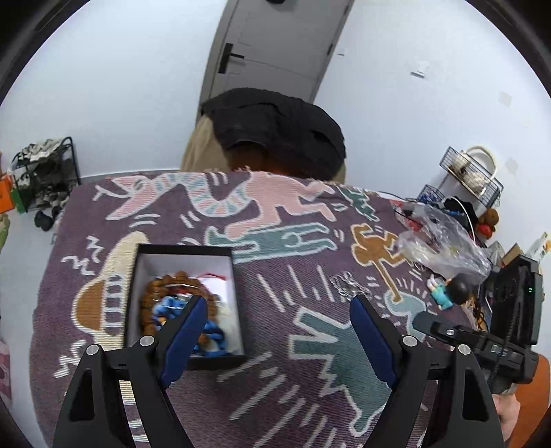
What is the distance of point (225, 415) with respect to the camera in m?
0.15

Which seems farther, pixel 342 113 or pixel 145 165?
pixel 145 165

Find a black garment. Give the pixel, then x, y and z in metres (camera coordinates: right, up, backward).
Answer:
(276,131), at (-0.004, 0.320, -0.570)

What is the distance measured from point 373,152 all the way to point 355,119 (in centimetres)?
28.4

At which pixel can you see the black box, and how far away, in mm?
(184, 250), 210 mm

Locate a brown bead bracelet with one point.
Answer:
(162, 286)

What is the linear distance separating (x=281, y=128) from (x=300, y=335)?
22.32 inches

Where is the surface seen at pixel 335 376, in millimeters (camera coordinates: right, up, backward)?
(68, -161, -205)

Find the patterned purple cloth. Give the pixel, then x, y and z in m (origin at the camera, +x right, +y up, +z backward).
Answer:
(286,262), at (0.013, -0.033, -0.311)

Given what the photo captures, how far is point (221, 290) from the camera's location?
0.24 metres

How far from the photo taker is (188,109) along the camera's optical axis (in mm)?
1214

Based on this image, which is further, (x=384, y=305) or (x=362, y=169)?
(x=362, y=169)

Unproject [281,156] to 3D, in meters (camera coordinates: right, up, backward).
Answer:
(0.012, 0.255, -0.620)

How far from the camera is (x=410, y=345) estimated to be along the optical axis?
6.6cm

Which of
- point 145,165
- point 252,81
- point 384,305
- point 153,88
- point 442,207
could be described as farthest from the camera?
point 145,165

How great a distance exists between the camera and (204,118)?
1.672ft

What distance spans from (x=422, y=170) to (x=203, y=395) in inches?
44.07

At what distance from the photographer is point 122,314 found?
181 millimetres

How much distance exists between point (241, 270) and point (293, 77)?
1.64 meters

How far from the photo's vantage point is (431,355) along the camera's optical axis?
0.197 feet

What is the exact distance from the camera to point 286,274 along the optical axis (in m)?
0.30

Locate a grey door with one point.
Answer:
(272, 45)

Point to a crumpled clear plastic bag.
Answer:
[444, 245]
